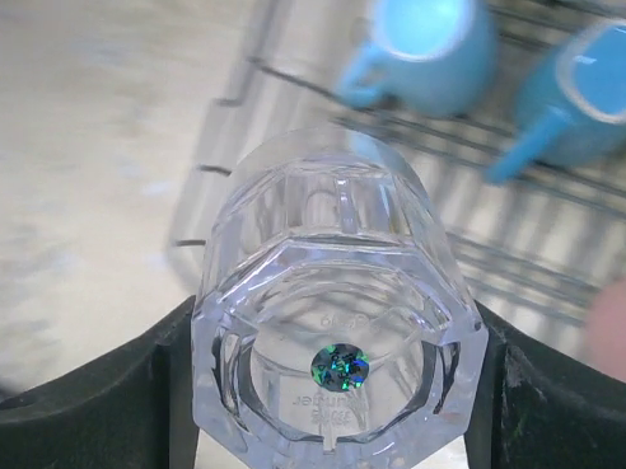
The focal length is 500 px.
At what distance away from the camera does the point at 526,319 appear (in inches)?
14.78

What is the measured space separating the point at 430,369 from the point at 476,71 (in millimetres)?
263

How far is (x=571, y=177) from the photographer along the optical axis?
0.36 meters

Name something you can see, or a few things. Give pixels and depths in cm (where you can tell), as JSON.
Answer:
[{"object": "tiny clear glass", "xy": [332, 238]}, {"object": "darker blue mug", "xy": [596, 81], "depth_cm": 26.3}]

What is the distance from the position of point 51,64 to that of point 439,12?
0.41m

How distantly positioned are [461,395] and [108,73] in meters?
0.49

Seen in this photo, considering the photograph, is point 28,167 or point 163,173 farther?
point 28,167

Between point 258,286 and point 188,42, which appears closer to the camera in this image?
point 258,286

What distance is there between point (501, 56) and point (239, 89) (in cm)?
22.2

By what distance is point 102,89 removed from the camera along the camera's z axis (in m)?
0.50

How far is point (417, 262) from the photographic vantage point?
0.10m

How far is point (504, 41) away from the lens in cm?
37.7

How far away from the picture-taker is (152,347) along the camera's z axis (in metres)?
0.10

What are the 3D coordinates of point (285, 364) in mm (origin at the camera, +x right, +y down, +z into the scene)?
(-6, 28, 106)

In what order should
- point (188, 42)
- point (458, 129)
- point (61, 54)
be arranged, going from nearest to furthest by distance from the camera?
point (458, 129), point (188, 42), point (61, 54)

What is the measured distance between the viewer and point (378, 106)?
1.334 feet

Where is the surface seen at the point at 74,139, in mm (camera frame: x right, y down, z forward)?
(-239, -95, 513)

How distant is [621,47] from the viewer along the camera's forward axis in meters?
0.26
